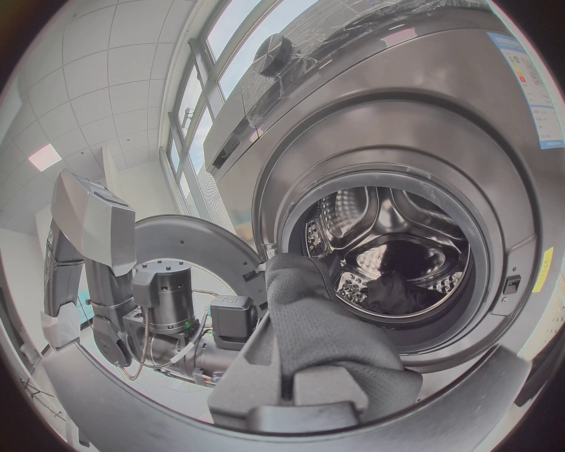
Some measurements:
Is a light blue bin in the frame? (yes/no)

No

